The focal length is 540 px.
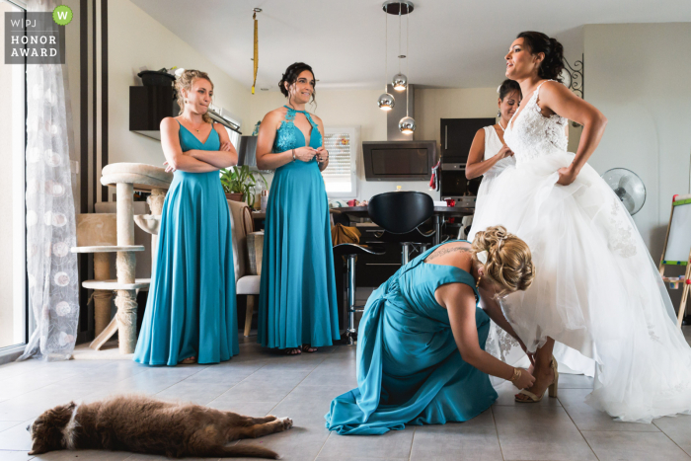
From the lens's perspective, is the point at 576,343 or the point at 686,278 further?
the point at 686,278

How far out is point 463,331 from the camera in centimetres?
182

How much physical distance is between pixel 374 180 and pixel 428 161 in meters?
0.84

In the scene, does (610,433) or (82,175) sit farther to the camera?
(82,175)

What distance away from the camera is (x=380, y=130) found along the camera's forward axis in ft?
26.3

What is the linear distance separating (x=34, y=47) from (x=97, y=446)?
2.80 meters

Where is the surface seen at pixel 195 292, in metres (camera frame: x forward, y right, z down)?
(3.09, -0.86, 0.36)

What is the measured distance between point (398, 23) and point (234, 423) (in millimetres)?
4752

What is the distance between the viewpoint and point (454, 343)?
2.09 m

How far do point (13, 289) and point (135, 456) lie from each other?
7.89 feet

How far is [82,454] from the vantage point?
173cm

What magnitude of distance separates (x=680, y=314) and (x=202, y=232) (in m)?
3.64

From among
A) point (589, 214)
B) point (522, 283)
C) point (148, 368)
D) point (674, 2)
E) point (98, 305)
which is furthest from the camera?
point (674, 2)

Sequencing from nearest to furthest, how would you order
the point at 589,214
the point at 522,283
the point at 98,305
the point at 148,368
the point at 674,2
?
the point at 522,283, the point at 589,214, the point at 148,368, the point at 98,305, the point at 674,2

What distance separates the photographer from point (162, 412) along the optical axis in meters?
1.71

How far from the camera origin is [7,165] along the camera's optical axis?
354 cm

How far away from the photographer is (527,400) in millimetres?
2230

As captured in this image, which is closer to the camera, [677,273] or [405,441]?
[405,441]

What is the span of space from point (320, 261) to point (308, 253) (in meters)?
0.09

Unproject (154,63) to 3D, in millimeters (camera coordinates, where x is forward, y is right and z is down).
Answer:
(5336, -1903, -1662)

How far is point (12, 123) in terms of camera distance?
3547 millimetres

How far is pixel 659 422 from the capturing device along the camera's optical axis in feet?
6.47

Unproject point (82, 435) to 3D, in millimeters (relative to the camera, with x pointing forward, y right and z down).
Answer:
(1736, -853, 666)
